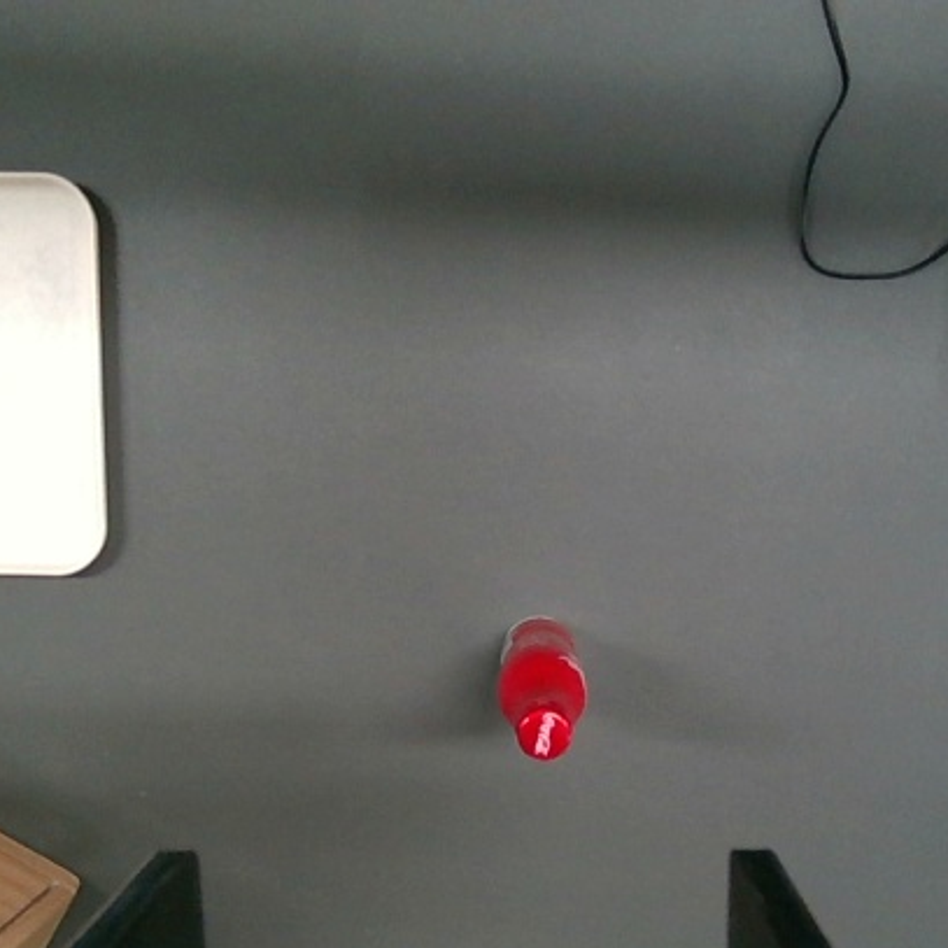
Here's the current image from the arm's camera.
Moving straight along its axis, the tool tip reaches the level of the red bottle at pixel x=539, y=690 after 31.5 centimeters.
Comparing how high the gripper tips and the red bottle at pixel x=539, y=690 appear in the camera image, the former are lower.
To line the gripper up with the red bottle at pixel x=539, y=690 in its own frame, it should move 2.2 centimeters right and 5.7 centimeters down.
